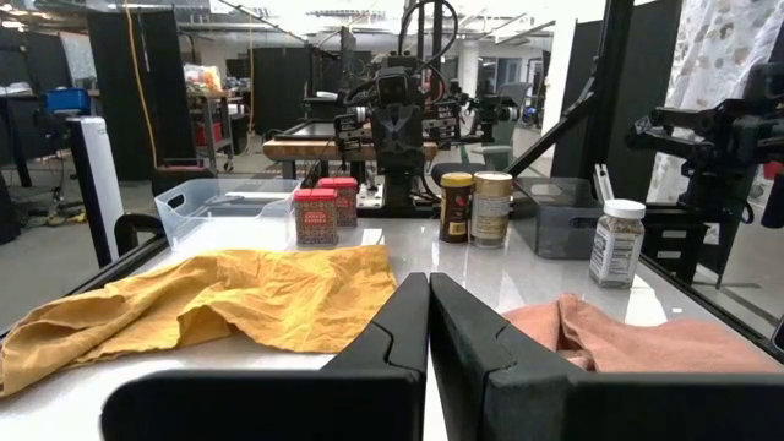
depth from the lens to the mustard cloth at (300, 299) 45.5 cm
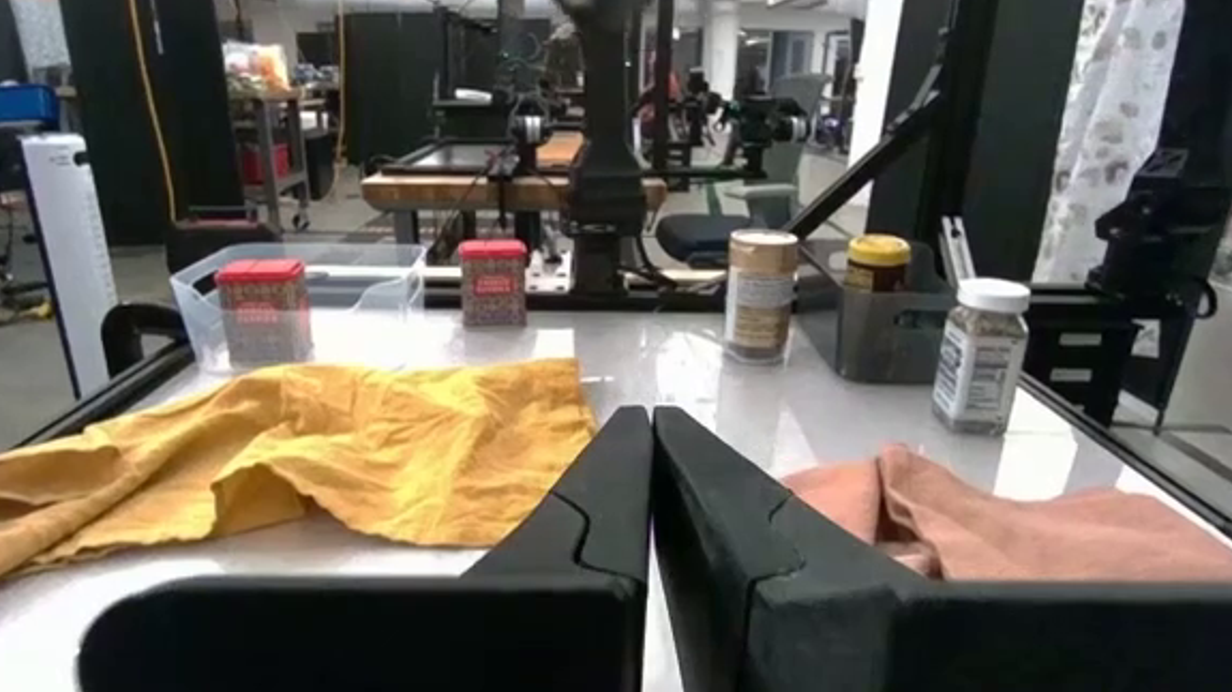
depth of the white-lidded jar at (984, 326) 47.7 cm
